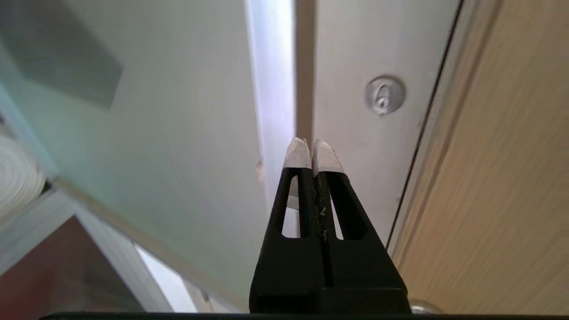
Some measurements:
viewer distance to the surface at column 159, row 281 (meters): 0.897
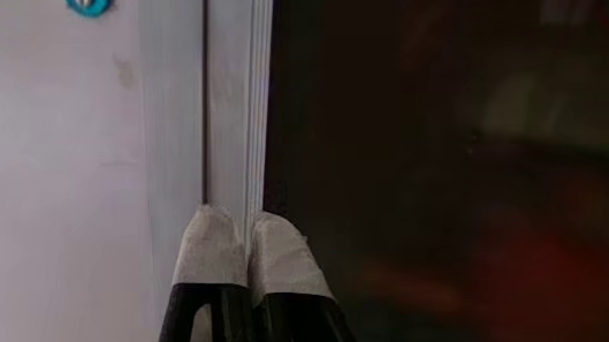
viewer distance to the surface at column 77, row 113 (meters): 0.709
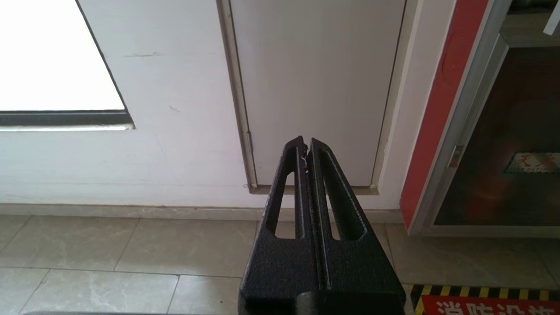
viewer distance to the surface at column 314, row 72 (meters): 1.006
